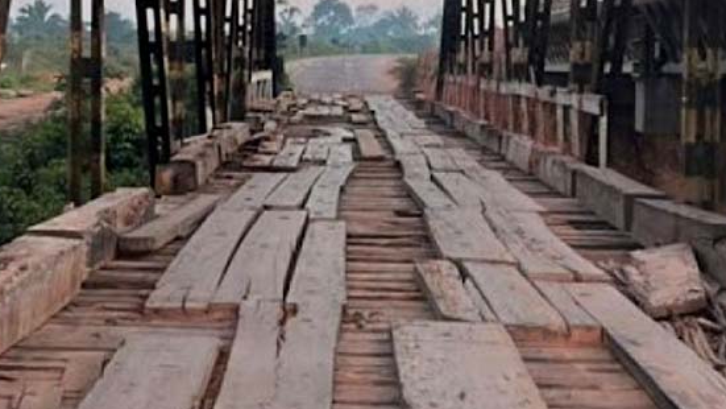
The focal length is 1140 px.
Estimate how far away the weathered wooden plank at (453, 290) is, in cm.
444.5
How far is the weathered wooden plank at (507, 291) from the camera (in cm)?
428.9
